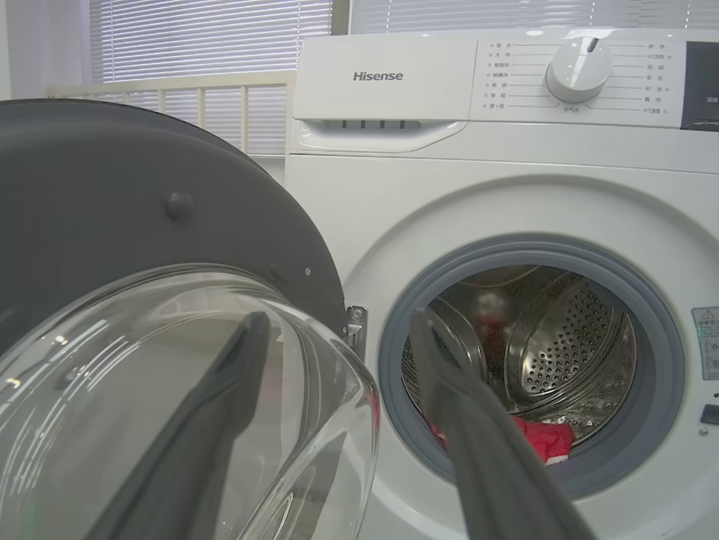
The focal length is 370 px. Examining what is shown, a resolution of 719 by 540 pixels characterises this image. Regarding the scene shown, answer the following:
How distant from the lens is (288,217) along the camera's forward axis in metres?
0.290

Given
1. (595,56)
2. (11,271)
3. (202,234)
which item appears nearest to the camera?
(11,271)

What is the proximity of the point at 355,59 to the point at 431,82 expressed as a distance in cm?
9.0

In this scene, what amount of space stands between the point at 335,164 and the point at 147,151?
0.261 m

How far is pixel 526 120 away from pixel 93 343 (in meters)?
0.413

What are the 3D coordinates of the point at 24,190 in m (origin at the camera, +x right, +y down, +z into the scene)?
(-0.144, -0.035, 0.145)

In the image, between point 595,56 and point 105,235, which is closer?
point 105,235

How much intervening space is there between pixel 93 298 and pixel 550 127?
41.5 centimetres

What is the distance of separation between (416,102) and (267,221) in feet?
0.780

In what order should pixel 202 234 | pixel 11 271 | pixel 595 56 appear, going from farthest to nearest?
1. pixel 595 56
2. pixel 202 234
3. pixel 11 271

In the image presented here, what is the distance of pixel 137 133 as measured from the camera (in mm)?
184

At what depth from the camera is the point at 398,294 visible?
1.489 feet

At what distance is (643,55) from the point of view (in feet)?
1.182

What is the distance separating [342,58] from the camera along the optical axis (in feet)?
1.386

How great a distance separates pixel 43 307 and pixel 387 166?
13.48 inches

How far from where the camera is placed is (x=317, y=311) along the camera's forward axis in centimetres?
35.4

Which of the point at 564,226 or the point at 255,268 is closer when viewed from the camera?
the point at 255,268

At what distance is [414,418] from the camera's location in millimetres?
475

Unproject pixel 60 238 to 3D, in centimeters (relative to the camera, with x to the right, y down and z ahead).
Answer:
(-13.8, -1.5, 15.8)

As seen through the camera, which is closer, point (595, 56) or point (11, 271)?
point (11, 271)

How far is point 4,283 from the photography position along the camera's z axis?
0.140 m

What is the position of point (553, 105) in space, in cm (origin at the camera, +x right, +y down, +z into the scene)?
(19.3, -16.4, 37.8)

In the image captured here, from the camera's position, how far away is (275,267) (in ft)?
0.946
